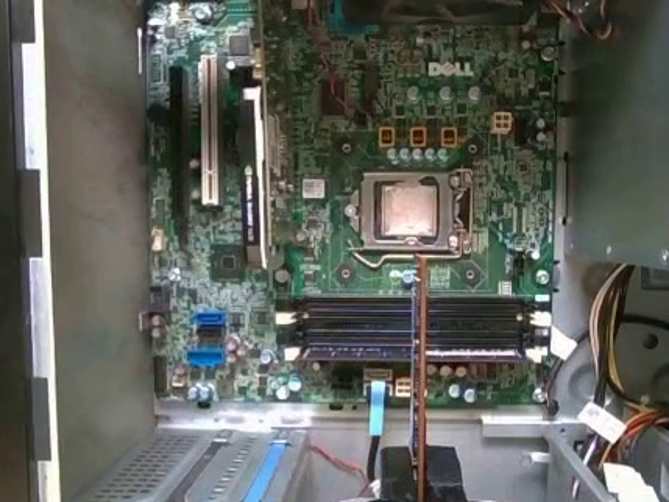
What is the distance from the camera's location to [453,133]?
1.184 ft

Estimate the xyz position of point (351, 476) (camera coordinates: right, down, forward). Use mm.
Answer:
(11, 147, 395)

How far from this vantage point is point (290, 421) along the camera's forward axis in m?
0.394

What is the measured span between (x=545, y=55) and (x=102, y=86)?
24.7 cm

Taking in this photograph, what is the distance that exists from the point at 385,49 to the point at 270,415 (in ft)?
0.776

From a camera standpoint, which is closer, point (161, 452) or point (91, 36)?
point (91, 36)

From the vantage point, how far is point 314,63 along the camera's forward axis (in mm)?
373

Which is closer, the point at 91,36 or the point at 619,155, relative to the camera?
the point at 619,155

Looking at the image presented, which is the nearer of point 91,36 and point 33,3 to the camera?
point 33,3

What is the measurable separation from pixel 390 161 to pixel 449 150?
36 mm

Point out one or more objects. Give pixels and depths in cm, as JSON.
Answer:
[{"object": "motherboard", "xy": [337, 212], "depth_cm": 37.4}]

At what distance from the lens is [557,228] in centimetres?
37.3

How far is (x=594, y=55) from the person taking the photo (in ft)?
1.057

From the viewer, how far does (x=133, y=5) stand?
36.8 centimetres

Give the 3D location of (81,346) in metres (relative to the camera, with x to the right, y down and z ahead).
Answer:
(-0.123, 0.047, 0.304)

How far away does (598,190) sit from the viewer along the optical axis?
316 mm

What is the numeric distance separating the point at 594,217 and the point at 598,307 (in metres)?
0.067

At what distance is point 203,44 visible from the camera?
37.6 centimetres
